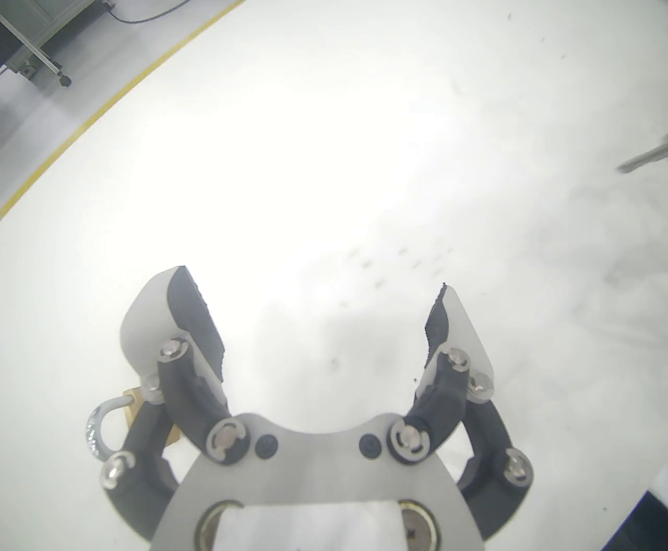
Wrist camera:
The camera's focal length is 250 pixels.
Question: The spot at pixel (255, 126) — depth? A rough figure will do.
Answer: 56 cm.

Question: How distant is the spot at pixel (257, 358) from the spot at pixel (414, 212)? A rough figure will do.
Answer: 38 cm.

Question: How far is the spot at pixel (257, 358) from me, looking through this camera? A rough figure will do.
Answer: 42 cm.

